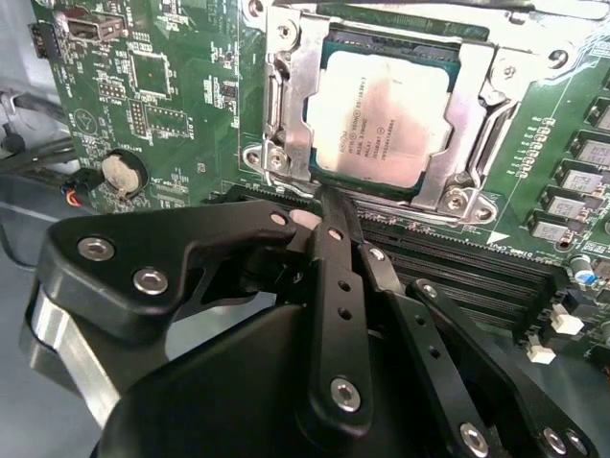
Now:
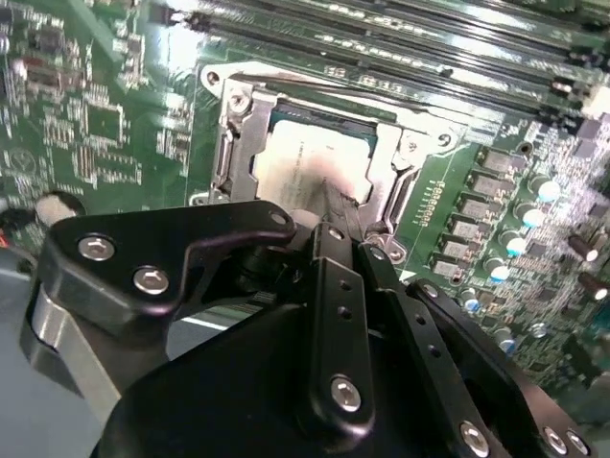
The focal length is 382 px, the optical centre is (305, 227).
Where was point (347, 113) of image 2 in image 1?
[421, 34]
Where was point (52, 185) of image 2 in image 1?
[113, 144]
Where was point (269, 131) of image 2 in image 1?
[323, 66]
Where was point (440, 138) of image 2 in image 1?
[552, 57]
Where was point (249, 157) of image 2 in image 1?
[302, 101]
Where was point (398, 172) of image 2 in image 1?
[488, 108]
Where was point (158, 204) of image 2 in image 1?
[212, 161]
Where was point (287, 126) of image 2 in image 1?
[343, 58]
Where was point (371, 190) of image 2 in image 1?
[452, 134]
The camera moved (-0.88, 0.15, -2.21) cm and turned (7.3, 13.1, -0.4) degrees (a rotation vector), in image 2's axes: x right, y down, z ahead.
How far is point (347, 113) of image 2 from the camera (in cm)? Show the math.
Same point in image 1: (421, 34)
Lens distortion: small
With the camera's turn undone = (421, 34) rotated by (-7.3, -13.1, 0.4) degrees = (328, 99)
Shift in x = 328 - 347 = -19 px
Pixels from centre = 328 - 305 = 23 px
Depth = (focal length * move right - pixels from centre * move ahead) / shift = (382 * (-0.88) - 23 * (-2.21)) / (-19) = (-336.16 - (-50.83)) / (-19) = -285.33 / (-19) = 15.0 cm
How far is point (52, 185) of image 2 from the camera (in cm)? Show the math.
Same point in image 1: (113, 144)
Lens distortion: small
With the camera's turn undone = (113, 144) rotated by (-7.3, -13.1, 0.4) degrees = (-6, 183)
Shift in x = -6 - 52 = -58 px
Pixels from centre = -6 - 305 = -311 px
Depth = (focal length * move right - pixels from centre * move ahead) / shift = (382 * (-0.88) - (-311) * (-2.21)) / (-58) = (-336.16 - 687.31) / (-58) = -1023.47 / (-58) = 17.6 cm
